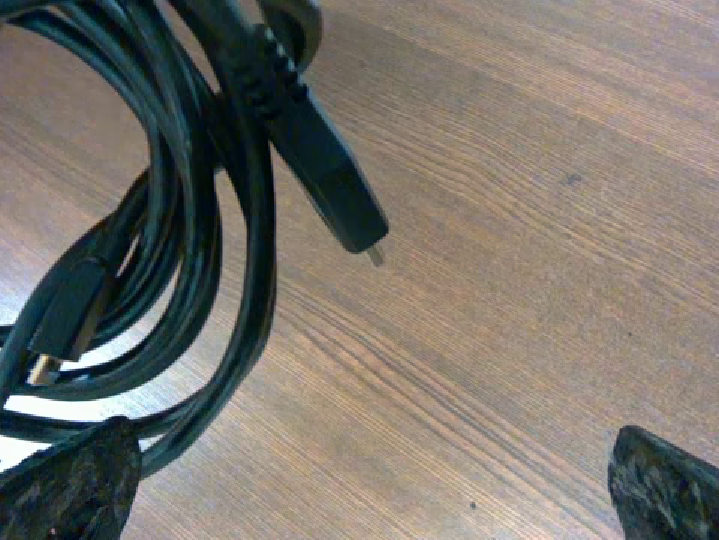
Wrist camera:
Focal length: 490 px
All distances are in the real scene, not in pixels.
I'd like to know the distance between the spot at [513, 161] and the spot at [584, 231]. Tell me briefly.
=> Around 0.079m, point to point.
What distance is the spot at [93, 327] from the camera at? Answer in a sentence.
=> The depth is 0.111m.
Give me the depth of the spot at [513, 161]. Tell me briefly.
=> 0.387m, roughly.
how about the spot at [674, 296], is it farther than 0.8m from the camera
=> No
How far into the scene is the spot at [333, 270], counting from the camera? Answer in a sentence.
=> The depth is 0.393m.
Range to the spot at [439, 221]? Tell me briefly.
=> Looks like 0.387m.
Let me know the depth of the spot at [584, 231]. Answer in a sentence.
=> The depth is 0.363m.
